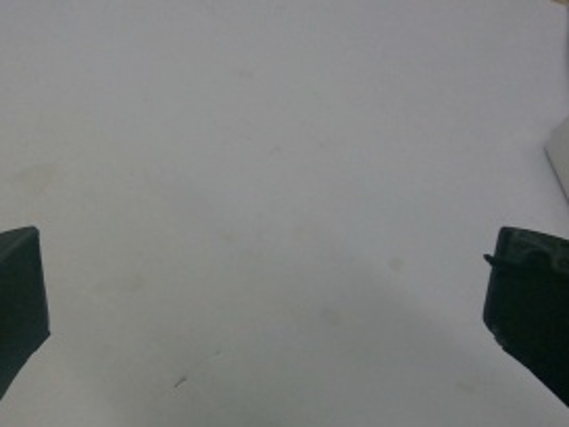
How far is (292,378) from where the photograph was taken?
18.6 centimetres

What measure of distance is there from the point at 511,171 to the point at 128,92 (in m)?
0.23

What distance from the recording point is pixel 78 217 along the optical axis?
0.22 m

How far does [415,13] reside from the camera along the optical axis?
35.1 cm

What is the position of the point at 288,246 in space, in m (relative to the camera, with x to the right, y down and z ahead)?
(0.001, 0.016, 0.223)

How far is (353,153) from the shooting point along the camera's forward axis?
263 millimetres

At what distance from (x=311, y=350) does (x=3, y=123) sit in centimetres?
22.1

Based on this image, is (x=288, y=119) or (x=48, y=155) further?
(x=288, y=119)

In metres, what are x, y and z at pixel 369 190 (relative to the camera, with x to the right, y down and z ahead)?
(0.044, -0.012, 0.248)

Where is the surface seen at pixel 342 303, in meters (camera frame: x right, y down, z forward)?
(0.025, 0.040, 0.208)

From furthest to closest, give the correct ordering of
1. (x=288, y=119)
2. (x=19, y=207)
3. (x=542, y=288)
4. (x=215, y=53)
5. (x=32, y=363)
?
(x=215, y=53), (x=288, y=119), (x=19, y=207), (x=32, y=363), (x=542, y=288)

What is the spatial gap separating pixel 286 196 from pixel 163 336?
0.10 m

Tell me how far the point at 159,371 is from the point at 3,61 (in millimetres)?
244

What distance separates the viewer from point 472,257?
229mm

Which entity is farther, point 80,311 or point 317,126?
point 317,126

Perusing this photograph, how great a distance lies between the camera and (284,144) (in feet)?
0.86

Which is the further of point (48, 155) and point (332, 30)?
point (332, 30)

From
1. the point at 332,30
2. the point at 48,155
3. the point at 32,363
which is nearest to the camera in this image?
the point at 32,363

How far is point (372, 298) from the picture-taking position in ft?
0.69

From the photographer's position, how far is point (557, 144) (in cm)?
26.4

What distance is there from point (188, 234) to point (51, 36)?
0.20 m

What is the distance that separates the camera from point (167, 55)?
0.30 metres

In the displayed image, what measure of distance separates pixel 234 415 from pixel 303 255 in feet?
0.26
